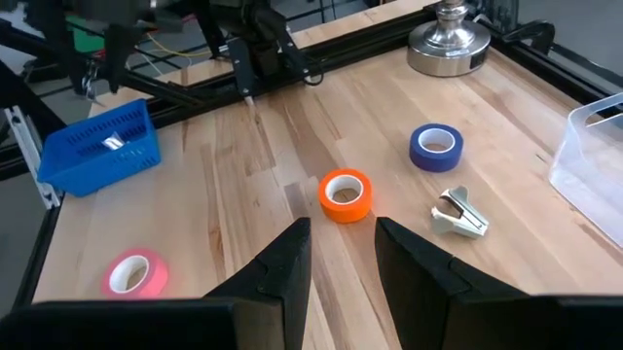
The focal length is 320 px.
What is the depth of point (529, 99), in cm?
43.9
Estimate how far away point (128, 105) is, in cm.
49.9
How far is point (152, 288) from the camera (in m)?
0.33
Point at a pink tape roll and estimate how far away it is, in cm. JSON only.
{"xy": [137, 259], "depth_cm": 34.7}
